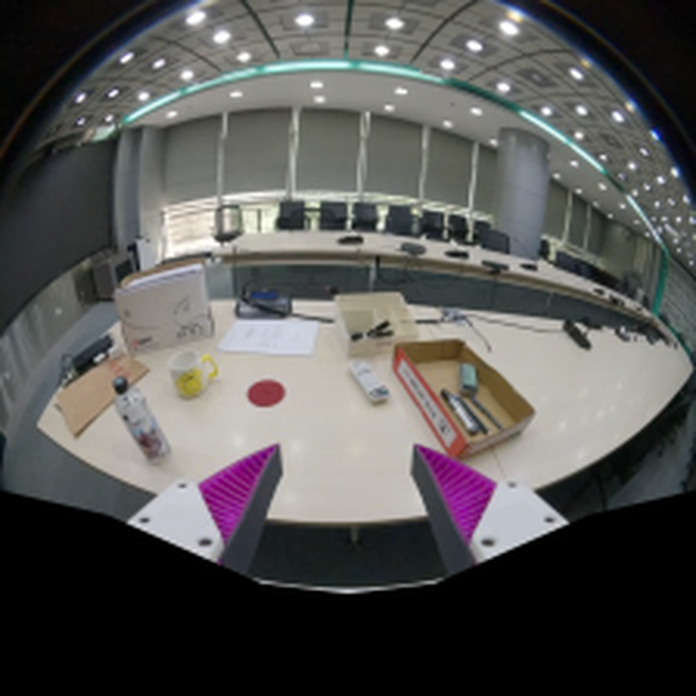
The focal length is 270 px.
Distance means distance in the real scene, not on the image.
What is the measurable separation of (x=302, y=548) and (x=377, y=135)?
237.07 inches

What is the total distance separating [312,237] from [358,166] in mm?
3299

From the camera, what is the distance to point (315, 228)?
4725 mm

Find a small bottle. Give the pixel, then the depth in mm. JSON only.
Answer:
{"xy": [144, 427], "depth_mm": 353}

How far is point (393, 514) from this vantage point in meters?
0.380

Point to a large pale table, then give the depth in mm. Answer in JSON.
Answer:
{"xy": [343, 436], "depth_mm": 525}

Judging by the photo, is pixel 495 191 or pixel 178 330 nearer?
pixel 178 330

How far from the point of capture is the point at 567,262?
2.807m

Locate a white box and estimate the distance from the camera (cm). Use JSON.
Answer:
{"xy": [163, 306], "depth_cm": 65.6}

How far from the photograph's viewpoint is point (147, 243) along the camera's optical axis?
3.105 metres

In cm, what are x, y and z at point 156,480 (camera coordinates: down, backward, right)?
(25.2, -36.3, -36.4)

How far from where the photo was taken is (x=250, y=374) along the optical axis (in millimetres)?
665

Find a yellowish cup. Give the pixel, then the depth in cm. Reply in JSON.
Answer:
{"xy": [197, 374], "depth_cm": 55.7}

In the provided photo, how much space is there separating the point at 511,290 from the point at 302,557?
419.4cm

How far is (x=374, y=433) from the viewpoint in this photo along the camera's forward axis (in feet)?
1.756

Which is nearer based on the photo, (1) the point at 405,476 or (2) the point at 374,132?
(1) the point at 405,476

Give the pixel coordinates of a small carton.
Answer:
(377, 321)

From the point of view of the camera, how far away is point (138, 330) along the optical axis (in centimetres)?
64.4

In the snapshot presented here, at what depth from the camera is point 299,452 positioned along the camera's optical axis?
48.2 centimetres

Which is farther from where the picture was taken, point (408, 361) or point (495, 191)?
point (495, 191)

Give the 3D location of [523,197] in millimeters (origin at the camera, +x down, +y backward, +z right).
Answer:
(-2415, -3182, 2814)

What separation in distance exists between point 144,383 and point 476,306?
3871 millimetres

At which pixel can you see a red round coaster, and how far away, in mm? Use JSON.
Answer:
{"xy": [262, 389], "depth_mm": 619}
